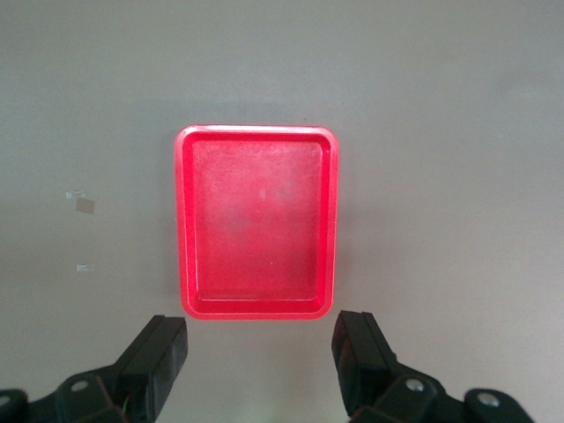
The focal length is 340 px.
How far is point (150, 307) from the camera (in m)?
0.618
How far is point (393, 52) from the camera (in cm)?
55.6
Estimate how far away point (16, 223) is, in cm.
58.3
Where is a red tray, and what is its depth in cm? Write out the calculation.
Pixel: (257, 185)
Edge pixels: (256, 126), (256, 319)
Size in the image = 319 - 126 = 193 px
Physical size ≈ 32.8 cm
Depth = focal length * physical size / size in the image = 340 * 32.8 / 193 = 57.8 cm
